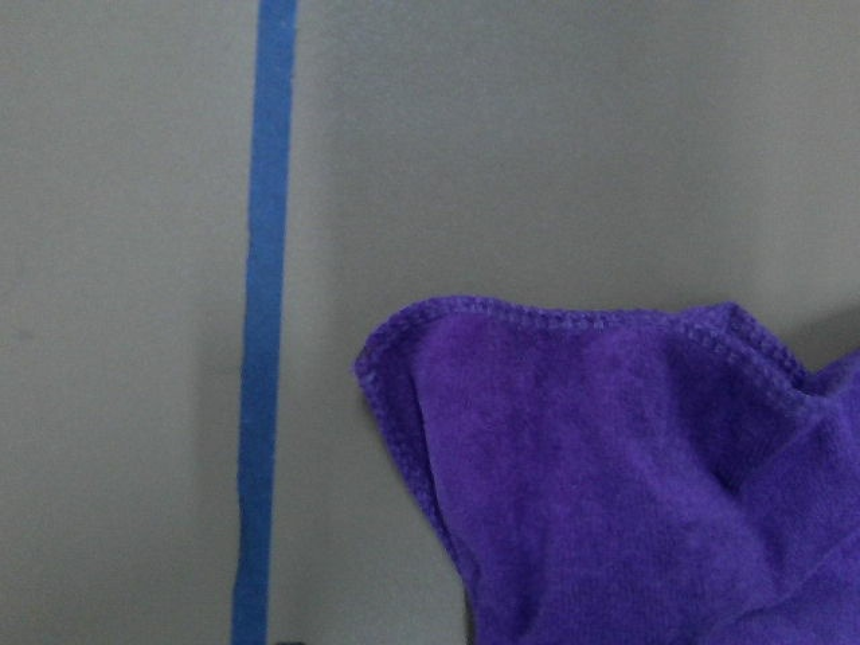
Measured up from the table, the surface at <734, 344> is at 16 mm.
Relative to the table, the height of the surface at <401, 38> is 0 mm.
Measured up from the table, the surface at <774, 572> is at 25 mm.
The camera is 171 mm above the table.
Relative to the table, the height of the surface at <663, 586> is 37 mm.
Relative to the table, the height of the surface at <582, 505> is 26 mm.
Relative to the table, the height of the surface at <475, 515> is 22 mm.
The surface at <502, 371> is 15 mm above the table.
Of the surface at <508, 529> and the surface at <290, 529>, the surface at <508, 529> is higher.
